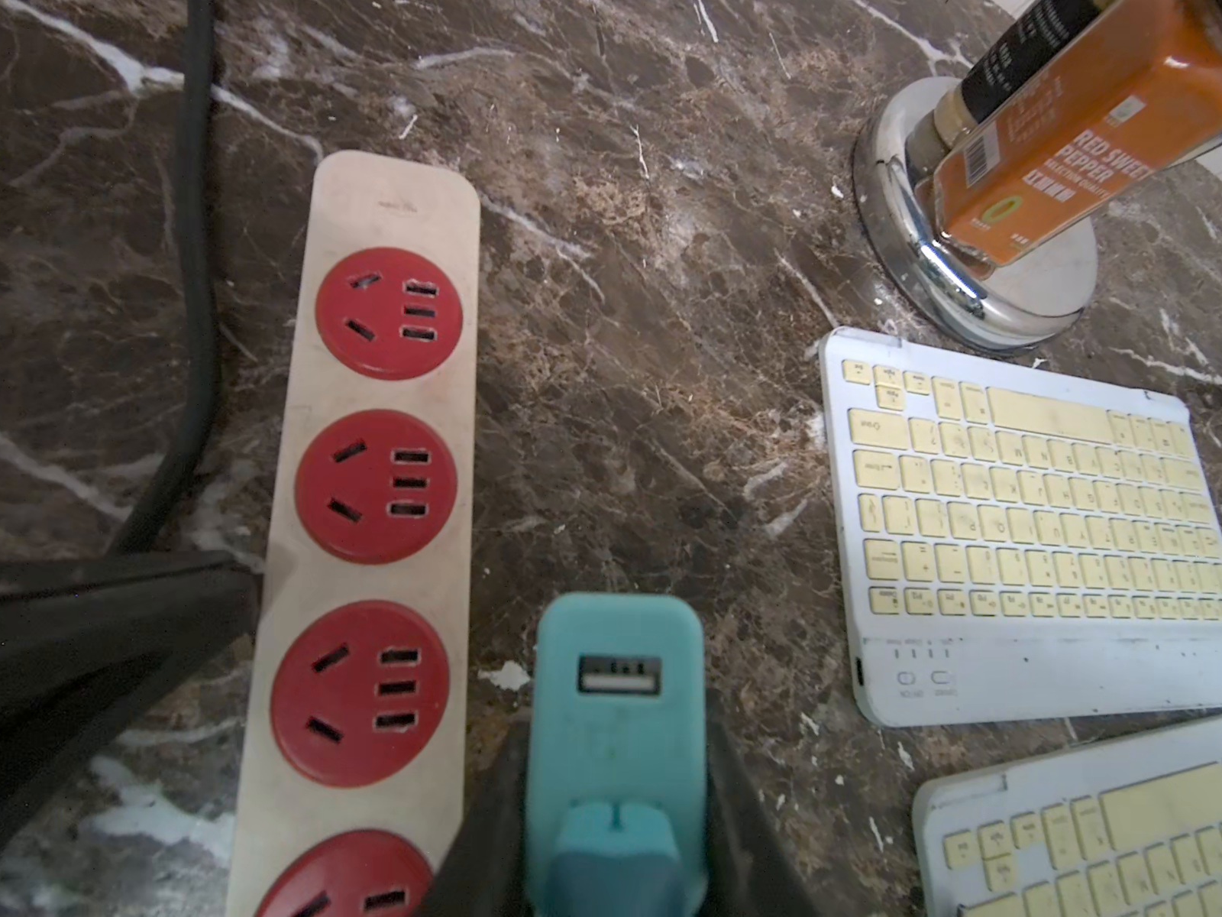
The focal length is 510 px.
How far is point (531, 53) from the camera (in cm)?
21.7
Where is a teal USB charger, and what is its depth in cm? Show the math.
Position in the image: (619, 753)
Endpoints: (529, 755), (705, 755)
Size in pixels = 705 - 529 = 176 px
Real size ≈ 2.5 cm
Depth = focal length * real size / size in pixels = 510 * 2.5 / 176 = 7.2 cm
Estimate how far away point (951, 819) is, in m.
0.181
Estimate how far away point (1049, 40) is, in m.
0.206
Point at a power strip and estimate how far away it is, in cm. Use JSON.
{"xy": [349, 816], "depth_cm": 10.9}
